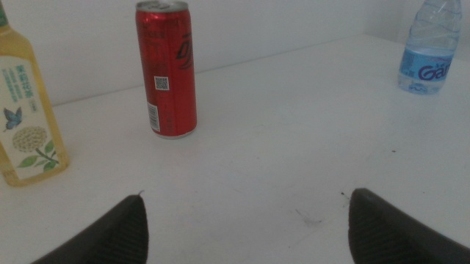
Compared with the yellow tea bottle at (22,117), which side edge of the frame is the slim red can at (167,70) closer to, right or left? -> right
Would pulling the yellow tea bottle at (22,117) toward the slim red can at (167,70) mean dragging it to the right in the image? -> yes
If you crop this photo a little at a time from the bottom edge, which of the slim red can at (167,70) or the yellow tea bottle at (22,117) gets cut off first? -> the yellow tea bottle
